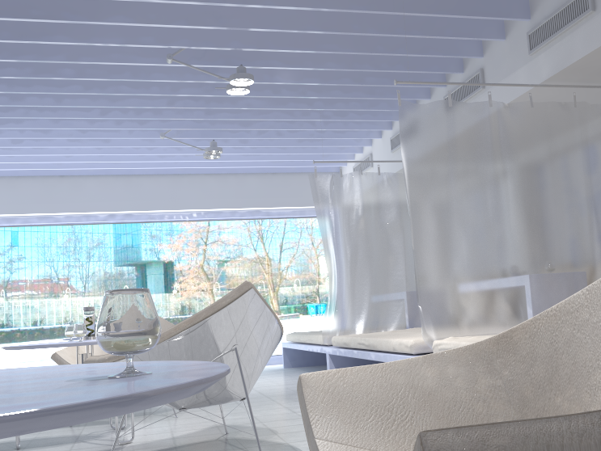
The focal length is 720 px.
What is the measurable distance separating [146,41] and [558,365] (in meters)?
4.13

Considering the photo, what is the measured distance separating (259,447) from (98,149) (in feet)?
17.9

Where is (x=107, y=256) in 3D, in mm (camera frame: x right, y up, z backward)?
(-2765, -449, -10476)

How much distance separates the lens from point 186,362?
3.15 feet

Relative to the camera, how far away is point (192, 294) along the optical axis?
35.0ft

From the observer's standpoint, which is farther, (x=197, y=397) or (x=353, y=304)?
(x=353, y=304)

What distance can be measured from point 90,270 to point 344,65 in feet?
20.3

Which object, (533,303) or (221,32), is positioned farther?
(221,32)

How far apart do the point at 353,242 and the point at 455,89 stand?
1.63 m

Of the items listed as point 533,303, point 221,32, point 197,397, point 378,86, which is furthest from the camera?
point 378,86

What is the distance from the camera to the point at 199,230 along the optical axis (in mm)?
10802

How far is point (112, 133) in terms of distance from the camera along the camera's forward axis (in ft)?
23.6

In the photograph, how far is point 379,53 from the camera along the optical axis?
5.24 m

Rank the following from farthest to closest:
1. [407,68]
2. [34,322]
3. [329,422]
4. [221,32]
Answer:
1. [34,322]
2. [407,68]
3. [221,32]
4. [329,422]

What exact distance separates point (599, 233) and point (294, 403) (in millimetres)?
2311

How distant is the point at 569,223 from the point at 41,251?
7898 millimetres

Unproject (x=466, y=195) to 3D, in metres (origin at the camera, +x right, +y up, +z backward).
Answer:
(1.02, 0.19, -4.38)

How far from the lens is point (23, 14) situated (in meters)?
4.40

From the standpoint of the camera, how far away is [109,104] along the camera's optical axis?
6179mm

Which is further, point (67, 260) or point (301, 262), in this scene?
point (301, 262)

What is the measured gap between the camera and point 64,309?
1026cm

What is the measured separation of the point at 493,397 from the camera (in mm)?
1401

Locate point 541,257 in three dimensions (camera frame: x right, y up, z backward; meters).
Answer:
(1.51, -0.20, -4.41)
